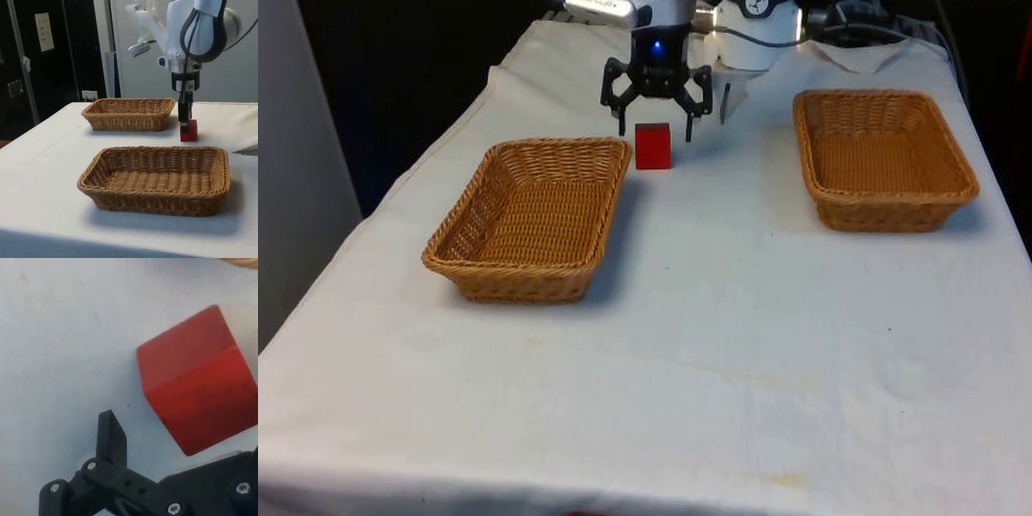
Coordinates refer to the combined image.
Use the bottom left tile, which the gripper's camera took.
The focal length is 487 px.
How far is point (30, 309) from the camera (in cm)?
25.5
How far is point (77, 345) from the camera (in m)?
0.270
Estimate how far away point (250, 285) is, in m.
0.257
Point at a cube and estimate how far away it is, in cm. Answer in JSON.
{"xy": [201, 379], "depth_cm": 23.2}
